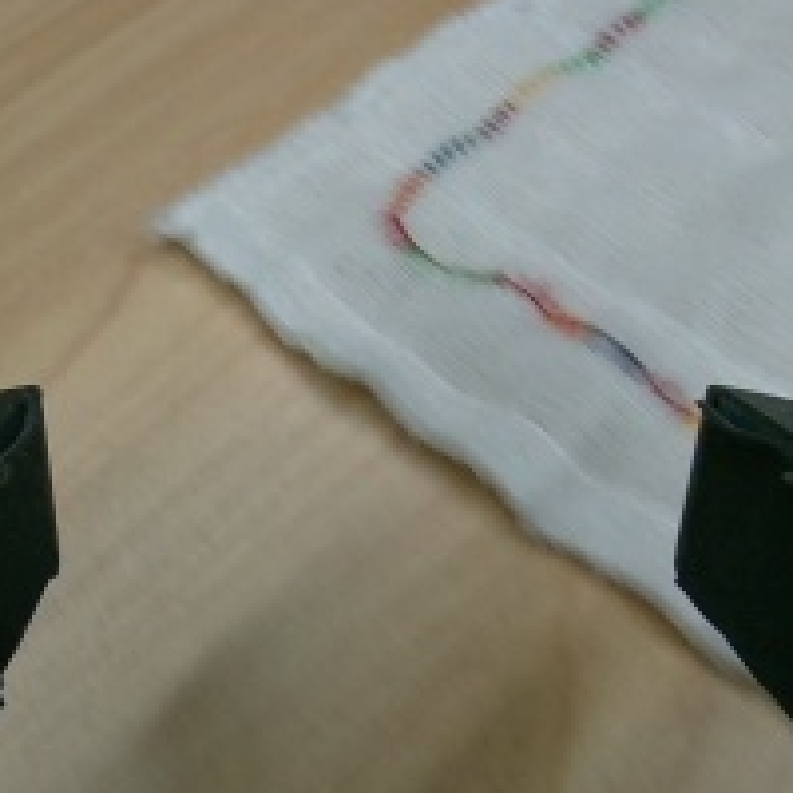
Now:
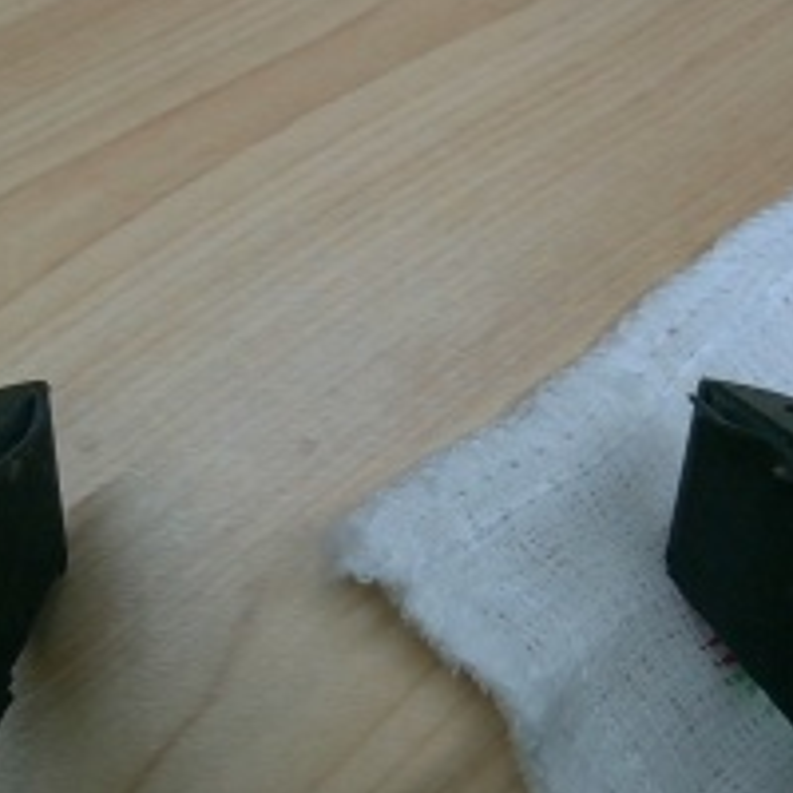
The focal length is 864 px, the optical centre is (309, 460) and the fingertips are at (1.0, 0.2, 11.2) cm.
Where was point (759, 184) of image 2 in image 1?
[456, 0]
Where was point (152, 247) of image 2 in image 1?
[67, 86]
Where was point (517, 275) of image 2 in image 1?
[304, 74]
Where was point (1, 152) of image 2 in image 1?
out of view
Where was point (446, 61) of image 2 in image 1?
out of view
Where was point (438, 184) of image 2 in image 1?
[255, 30]
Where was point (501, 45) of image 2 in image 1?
out of view
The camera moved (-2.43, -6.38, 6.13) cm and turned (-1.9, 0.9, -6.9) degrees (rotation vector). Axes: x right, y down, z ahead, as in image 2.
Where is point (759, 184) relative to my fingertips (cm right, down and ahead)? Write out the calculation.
In image 1: (456, 0)
Lens distortion: small
With the camera's turn undone = (456, 0) rotated by (1.9, -0.9, 6.9) degrees = (501, -15)
Shift in x = 501 - 759 = -258 px
Pixels from centre = 501 - 309 = 192 px
Depth = (focal length × move right - pixels from centre × move ahead) / shift = (864 × (-2.43) - 192 × 6.13) / (-258) = (-2099.52 - 1176.96) / (-258) = -3276.48 / (-258) = 12.7 cm
Right of the camera = (x - centre x) × depth / focal length = (759 - 309) × 12.7 / 864 = 6.6 cm
Down from the camera = (y - centre y) × depth / focal length = (184 - 460) × 12.7 / 864 = -4.1 cm
Offset = (right, down, depth) - fingertips = (6.6, -4.1, 12.7) - (1.0, 0.2, 11.2) = (5.6, -4.3, 1.5) cm
Between the fingers? no
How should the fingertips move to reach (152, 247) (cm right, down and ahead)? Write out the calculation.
In image 1: (67, 86)
Lens distortion: small
With the camera's turn undone = (67, 86) rotated by (1.9, -0.9, 6.9) degrees = (98, 22)
Shift in y = 22 - 247 = -225 px
Pixels from centre = 22 - 460 = -438 px
Depth = (focal length × move down - pixels from centre × move ahead) / shift = (864 × (-6.38) - (-438) × 6.13) / (-225) = (-5512.32 - (-2684.94)) / (-225) = -2827.38 / (-225) = 12.6 cm
Right of the camera = (x - centre x) × depth / focal length = (152 - 309) × 12.6 / 864 = -2.3 cm
Down from the camera = (y - centre y) × depth / focal length = (247 - 460) × 12.6 / 864 = -3.1 cm
Offset = (right, down, depth) - fingertips = (-2.3, -3.1, 12.6) - (1.0, 0.2, 11.2) = (-3.3, -3.3, 1.4) cm
Between the fingers? no
